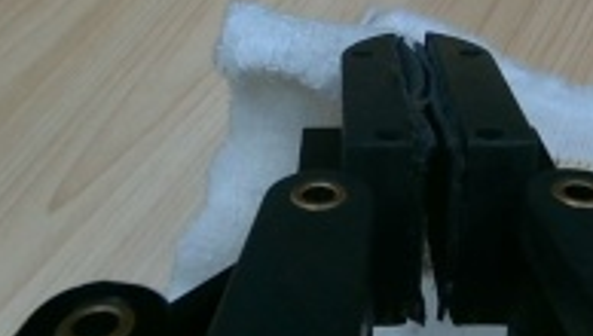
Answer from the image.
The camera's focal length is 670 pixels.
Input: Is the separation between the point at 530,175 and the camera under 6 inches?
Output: Yes.
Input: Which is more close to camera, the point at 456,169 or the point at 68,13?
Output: The point at 456,169.
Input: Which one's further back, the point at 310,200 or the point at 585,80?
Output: The point at 585,80.
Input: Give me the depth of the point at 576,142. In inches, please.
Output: 6.6 inches.
